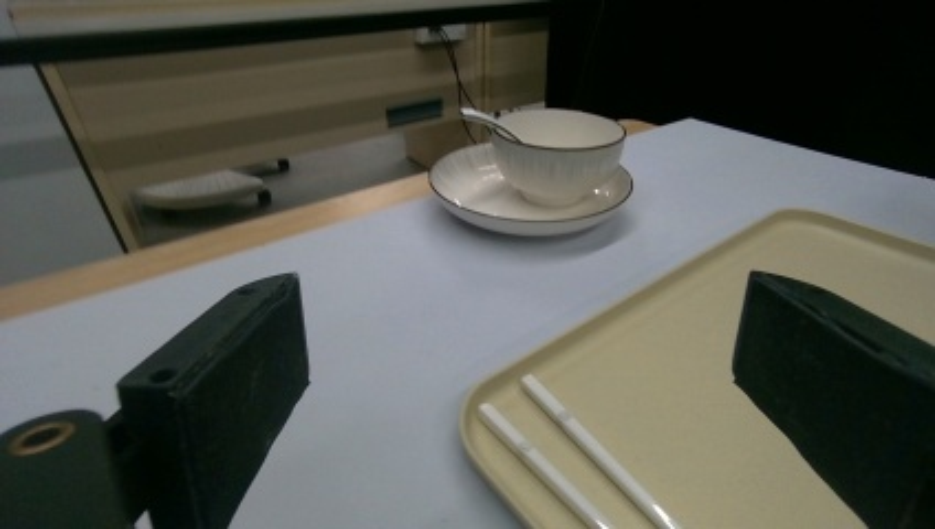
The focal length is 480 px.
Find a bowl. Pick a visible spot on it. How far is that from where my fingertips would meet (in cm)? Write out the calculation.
Where the fingertips would meet: pixel (511, 292), depth ≈ 11.2 cm
Bowl: pixel (563, 162), depth ≈ 36.7 cm
Ahead = object depth - fingertip depth = 36.7 - 11.2 = 25.5 cm
Right of the fingertips ≈ 6.4 cm
Down from the fingertips ≈ -8.5 cm
Straight-line distance = √(ahead² + right² + down²) = √(25.5² + 6.4² + (-8.5)²) = 27.6 cm
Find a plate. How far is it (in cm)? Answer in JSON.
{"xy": [475, 192], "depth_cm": 44.5}
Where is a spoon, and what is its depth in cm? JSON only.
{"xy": [473, 115], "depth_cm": 39.0}
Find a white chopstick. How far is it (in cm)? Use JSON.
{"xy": [620, 479], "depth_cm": 20.4}
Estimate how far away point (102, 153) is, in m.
1.117
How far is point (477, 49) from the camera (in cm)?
153.3
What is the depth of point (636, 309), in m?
0.301
